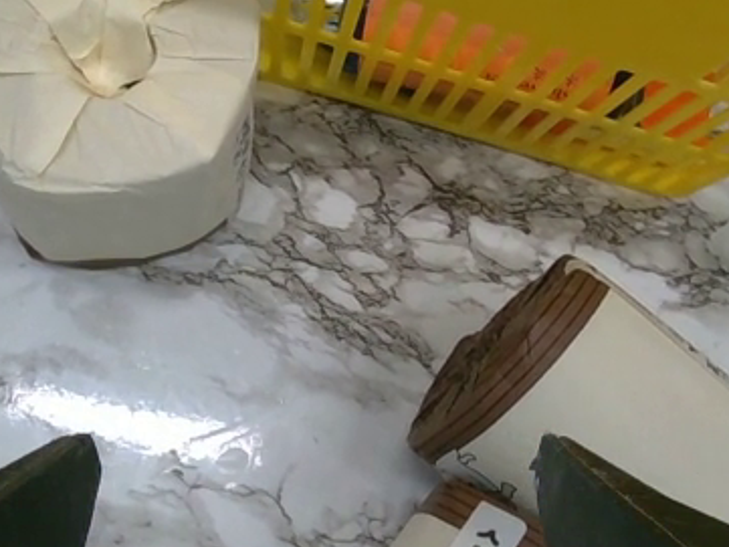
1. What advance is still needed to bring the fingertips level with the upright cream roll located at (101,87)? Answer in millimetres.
178 mm
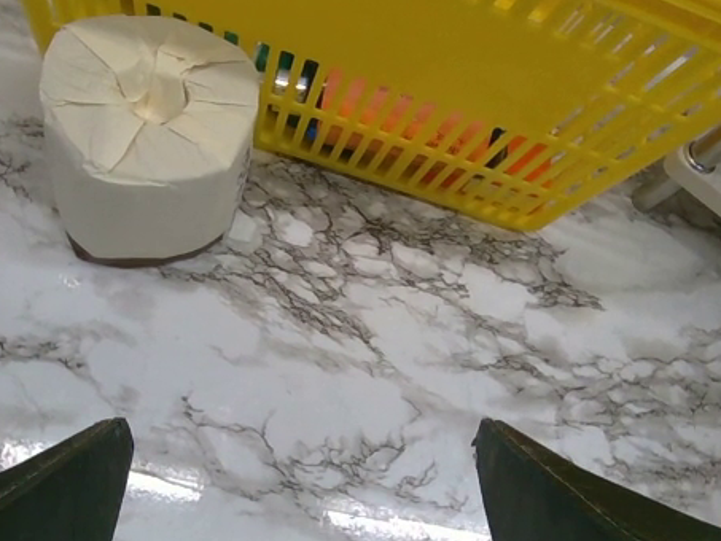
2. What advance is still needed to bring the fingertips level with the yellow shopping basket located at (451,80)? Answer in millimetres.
264 mm
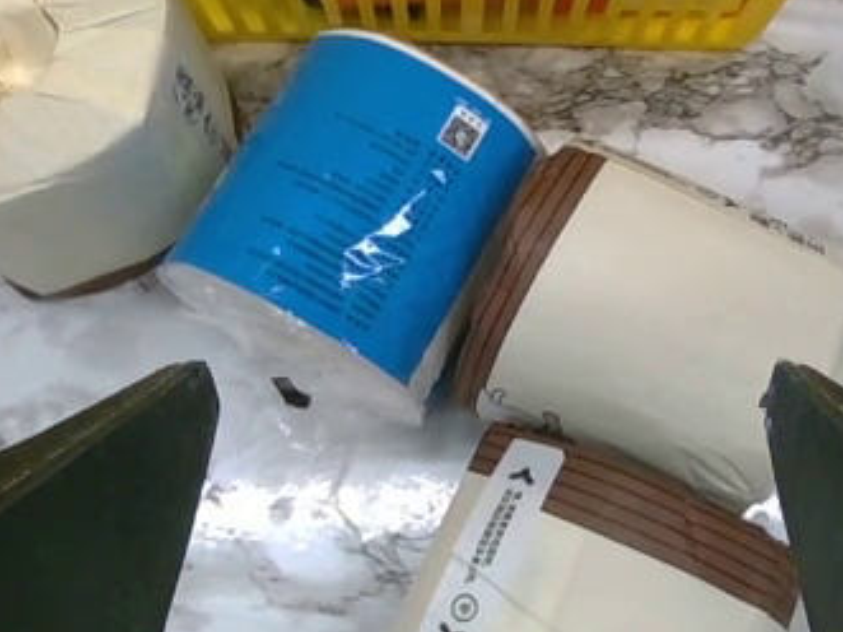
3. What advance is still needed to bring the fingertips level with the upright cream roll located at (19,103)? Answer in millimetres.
166 mm
